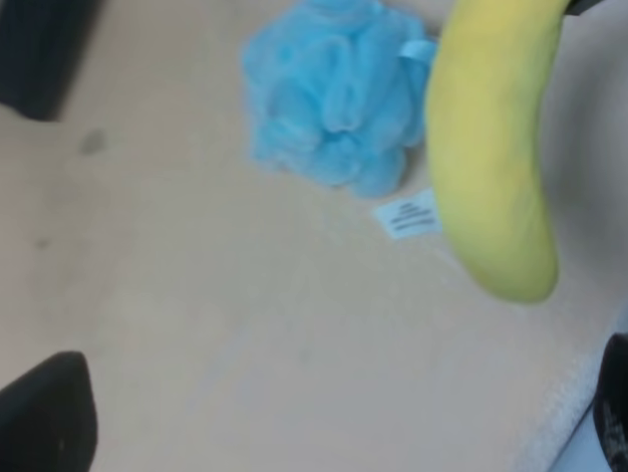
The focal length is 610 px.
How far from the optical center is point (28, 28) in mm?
490

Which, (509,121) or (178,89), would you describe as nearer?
(509,121)

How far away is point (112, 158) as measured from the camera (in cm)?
50.2

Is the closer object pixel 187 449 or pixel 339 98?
pixel 339 98

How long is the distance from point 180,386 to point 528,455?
0.261 metres

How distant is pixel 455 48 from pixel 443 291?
0.789ft

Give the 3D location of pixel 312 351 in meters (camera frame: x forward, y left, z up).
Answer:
(0.466, 0.001, -0.088)

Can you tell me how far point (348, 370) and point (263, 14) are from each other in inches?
11.66

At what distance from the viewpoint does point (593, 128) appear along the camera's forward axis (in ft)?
1.538

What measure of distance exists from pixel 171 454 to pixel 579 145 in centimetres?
38.8

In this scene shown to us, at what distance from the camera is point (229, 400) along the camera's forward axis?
46.7cm

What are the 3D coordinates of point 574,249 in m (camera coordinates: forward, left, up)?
(0.458, -0.194, -0.010)

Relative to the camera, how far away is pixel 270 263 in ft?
1.570

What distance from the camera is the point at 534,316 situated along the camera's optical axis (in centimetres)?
45.5

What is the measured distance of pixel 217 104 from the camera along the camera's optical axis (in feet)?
1.640

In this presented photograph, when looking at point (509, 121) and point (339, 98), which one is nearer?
point (509, 121)

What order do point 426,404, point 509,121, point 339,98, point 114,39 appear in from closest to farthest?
point 509,121
point 339,98
point 426,404
point 114,39

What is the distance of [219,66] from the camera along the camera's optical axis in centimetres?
50.5

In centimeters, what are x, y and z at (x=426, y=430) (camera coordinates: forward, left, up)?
(45.0, -8.2, -14.2)

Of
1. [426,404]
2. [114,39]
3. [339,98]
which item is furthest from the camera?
[114,39]

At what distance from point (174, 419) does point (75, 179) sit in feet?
0.685

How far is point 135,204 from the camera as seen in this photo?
49.5cm

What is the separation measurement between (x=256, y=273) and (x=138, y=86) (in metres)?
0.186
